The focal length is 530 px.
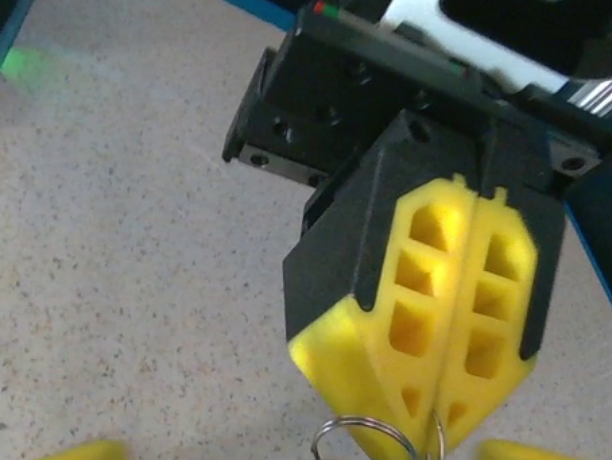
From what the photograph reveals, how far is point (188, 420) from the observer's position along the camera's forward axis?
0.286m

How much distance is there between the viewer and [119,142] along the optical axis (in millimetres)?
387

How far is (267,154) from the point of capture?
0.516 feet

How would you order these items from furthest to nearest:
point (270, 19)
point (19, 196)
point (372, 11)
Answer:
1. point (270, 19)
2. point (19, 196)
3. point (372, 11)

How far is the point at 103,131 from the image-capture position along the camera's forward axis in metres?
0.385

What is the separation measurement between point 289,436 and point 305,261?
0.688ft

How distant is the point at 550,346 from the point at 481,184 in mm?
476

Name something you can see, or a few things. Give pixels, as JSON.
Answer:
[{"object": "keyring", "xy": [440, 443]}]

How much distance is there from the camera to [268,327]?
357 mm

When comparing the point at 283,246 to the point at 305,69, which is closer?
the point at 305,69

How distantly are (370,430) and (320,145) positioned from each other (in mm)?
76

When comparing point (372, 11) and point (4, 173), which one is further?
point (4, 173)

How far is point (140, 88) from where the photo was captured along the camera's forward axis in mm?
437

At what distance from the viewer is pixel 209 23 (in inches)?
21.99

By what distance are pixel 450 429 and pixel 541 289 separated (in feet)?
0.130

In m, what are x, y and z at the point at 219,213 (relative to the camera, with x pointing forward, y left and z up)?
(0.397, 0.065, 0.012)

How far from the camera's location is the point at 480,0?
103mm

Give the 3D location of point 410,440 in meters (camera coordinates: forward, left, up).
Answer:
(0.108, -0.022, -0.044)
